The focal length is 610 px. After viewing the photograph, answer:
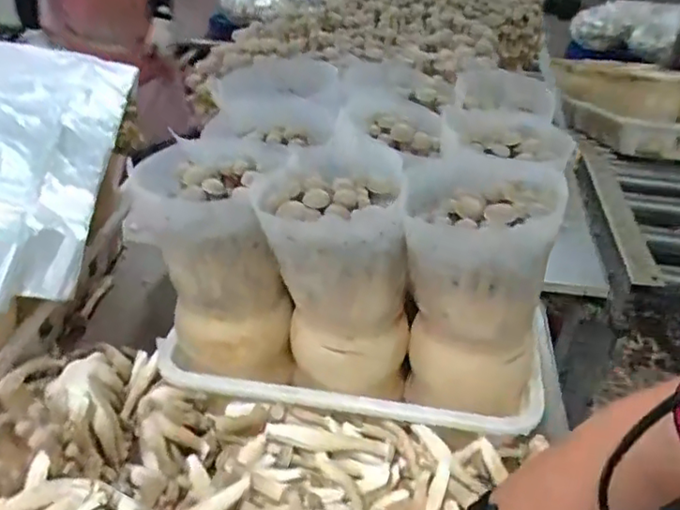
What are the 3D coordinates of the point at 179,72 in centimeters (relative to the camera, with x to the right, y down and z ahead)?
(-54.4, -61.9, 205.8)

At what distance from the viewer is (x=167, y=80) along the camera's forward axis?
6.772 ft

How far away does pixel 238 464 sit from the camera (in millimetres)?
625

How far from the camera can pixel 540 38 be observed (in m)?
1.389

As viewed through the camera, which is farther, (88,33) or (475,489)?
(88,33)

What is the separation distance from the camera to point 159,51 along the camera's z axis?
1982 millimetres

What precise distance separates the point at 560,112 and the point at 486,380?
52.29 inches

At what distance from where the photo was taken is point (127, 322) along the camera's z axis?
3.086 feet

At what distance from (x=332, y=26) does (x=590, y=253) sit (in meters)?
0.631

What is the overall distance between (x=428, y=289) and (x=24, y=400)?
398 mm

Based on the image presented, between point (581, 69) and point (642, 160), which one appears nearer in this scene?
point (642, 160)

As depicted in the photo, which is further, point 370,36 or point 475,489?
point 370,36

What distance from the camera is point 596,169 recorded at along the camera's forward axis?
4.436 feet

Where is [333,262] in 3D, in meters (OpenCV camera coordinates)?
(-0.006, 0.007, 0.557)

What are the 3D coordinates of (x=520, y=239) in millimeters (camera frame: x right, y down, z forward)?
(171, -15, 576)

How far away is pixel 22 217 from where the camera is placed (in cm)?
58.7

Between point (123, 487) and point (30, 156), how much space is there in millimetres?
365

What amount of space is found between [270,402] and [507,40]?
0.937m

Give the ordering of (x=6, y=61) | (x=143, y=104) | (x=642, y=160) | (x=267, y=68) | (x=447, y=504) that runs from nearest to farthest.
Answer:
(x=447, y=504) < (x=6, y=61) < (x=267, y=68) < (x=642, y=160) < (x=143, y=104)

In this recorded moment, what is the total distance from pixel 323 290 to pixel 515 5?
3.099ft

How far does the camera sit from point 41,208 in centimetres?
62.4

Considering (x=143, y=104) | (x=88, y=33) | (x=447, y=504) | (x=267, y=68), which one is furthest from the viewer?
(x=143, y=104)

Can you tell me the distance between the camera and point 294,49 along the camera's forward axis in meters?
1.040
